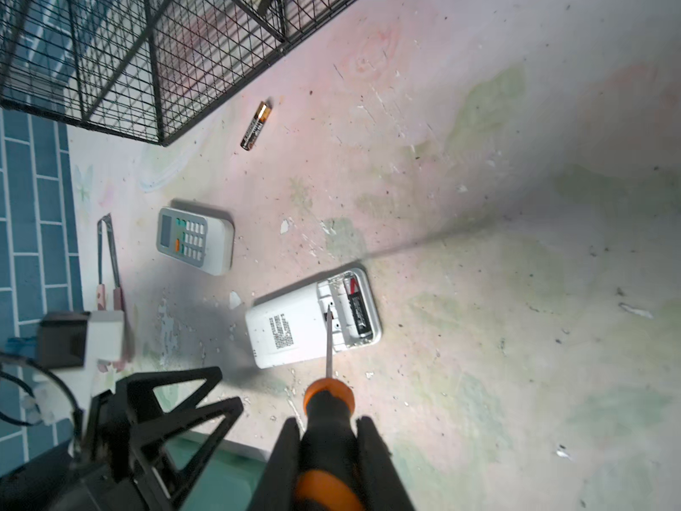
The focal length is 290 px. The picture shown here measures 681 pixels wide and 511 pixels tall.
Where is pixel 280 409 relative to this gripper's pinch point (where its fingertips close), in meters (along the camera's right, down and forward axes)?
(-0.052, 0.083, 0.173)

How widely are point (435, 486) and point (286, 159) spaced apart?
10.17 inches

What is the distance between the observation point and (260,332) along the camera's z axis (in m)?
0.26

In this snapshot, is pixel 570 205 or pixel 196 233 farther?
pixel 196 233

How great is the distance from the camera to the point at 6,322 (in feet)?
1.63

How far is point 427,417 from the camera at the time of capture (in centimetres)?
19.3

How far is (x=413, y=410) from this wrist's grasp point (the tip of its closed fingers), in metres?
0.13

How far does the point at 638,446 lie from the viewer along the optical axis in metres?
0.14

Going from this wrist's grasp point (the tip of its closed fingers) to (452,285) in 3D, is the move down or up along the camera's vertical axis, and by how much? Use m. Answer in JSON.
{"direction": "up", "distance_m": 0.036}

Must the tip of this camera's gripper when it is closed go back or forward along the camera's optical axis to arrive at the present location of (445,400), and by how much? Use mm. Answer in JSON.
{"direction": "forward", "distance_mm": 95}

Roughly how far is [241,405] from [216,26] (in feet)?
1.14

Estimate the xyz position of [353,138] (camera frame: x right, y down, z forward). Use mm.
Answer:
(9, -82, 222)

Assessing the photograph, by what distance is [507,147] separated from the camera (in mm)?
170

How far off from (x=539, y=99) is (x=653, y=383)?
0.464 feet

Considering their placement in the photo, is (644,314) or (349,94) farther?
(349,94)

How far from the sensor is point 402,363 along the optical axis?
202 mm

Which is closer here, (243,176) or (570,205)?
(570,205)

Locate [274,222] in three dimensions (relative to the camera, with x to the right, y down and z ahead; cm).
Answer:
(-6.2, -2.8, 26.6)

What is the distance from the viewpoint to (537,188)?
163 millimetres

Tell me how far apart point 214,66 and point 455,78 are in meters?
0.25

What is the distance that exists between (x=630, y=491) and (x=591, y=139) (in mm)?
162

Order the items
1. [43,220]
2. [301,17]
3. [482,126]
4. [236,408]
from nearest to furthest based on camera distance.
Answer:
[482,126] < [236,408] < [301,17] < [43,220]

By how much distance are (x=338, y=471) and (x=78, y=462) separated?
0.21 metres

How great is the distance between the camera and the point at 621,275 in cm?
14.6

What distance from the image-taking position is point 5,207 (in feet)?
1.72

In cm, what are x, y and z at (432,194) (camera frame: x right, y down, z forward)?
(5.9, -3.6, 19.2)

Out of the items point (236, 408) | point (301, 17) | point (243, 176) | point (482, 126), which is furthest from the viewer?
point (243, 176)
